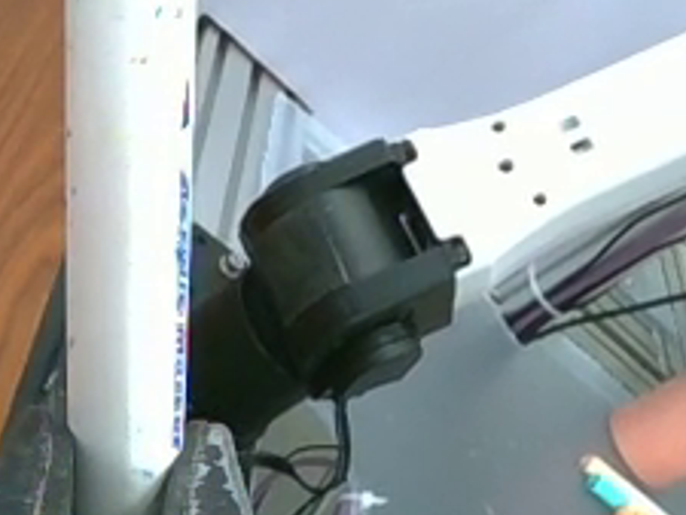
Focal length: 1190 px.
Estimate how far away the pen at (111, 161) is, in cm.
11.7
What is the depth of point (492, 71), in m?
0.766
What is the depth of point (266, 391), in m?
0.510
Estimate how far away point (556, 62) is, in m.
0.754
